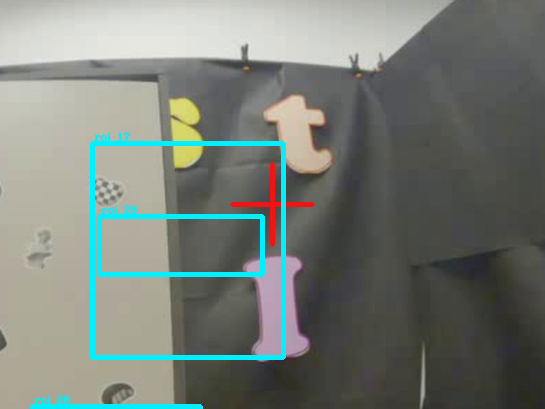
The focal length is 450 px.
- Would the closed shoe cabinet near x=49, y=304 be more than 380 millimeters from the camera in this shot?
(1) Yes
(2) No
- (1)
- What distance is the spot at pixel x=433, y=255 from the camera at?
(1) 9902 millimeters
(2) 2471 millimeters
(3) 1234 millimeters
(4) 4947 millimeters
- (3)
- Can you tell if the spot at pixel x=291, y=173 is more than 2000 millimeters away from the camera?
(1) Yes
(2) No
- (2)
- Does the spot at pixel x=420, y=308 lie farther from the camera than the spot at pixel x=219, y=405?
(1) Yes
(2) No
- (1)
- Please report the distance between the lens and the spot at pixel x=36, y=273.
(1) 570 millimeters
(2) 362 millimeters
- (1)
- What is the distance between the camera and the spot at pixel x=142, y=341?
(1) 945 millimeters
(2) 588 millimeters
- (2)
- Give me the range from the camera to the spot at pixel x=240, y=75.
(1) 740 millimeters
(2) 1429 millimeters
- (2)
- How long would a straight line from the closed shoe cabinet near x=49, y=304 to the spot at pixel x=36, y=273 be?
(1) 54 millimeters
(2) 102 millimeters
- (1)
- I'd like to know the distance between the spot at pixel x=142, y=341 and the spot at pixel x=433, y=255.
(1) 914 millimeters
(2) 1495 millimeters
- (1)
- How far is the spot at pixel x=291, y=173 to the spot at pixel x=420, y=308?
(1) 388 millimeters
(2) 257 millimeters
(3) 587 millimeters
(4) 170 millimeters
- (3)
